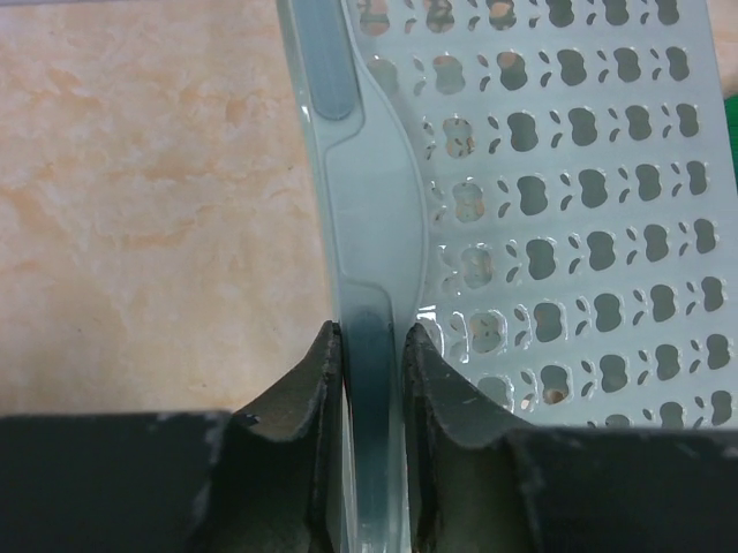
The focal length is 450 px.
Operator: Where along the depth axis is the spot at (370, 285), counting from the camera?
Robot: Around 14.3 cm.
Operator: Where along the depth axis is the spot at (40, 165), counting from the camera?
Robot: Around 34.0 cm.
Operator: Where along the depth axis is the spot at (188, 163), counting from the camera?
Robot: Around 33.6 cm.
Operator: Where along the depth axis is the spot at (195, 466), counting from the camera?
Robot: Around 3.2 cm.
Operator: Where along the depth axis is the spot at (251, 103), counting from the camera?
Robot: Around 33.5 cm.
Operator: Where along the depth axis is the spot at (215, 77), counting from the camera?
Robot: Around 33.6 cm.
